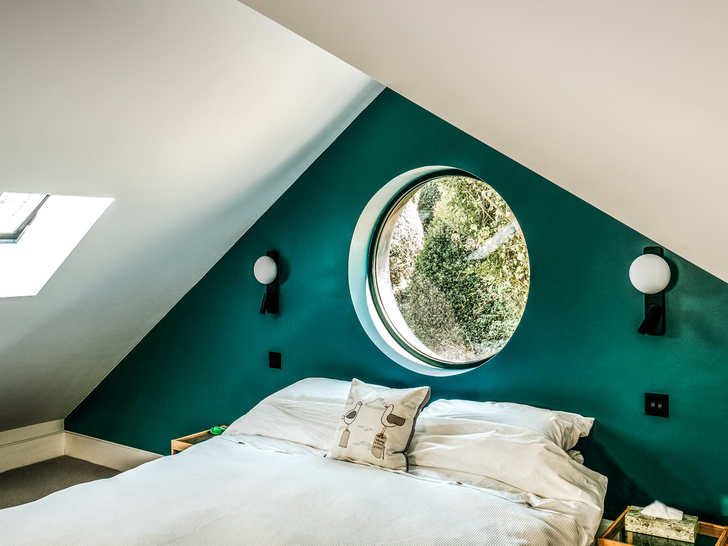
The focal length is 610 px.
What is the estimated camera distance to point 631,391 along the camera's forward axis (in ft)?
8.45

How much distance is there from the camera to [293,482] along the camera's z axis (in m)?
2.38

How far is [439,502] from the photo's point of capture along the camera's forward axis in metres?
2.17

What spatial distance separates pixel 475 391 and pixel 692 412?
0.98 meters

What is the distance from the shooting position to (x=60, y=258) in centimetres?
330

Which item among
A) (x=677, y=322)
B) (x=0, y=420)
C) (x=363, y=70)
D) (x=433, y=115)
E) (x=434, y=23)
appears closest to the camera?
(x=434, y=23)

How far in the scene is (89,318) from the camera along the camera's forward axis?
385cm

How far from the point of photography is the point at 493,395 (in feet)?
9.69

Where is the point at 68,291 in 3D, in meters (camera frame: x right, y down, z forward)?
(-1.63, 0.10, 3.48)

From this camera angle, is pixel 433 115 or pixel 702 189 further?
pixel 433 115

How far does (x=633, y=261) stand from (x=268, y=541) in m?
1.79

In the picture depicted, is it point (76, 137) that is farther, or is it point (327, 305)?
point (327, 305)

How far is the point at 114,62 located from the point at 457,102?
1.47m

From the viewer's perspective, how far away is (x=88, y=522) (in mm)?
2070

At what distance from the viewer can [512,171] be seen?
2.92 m

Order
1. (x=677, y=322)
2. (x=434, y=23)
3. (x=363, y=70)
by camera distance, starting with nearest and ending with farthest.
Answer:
1. (x=434, y=23)
2. (x=363, y=70)
3. (x=677, y=322)

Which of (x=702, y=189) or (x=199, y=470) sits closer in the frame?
(x=702, y=189)

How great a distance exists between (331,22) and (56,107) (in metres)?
1.50

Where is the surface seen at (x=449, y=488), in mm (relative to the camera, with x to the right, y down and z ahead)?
(322, 812, 2298)

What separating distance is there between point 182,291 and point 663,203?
341cm

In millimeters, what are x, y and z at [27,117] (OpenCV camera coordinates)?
(-1235, -572, 2333)

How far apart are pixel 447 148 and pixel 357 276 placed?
0.90 meters

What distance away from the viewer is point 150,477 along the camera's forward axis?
253cm
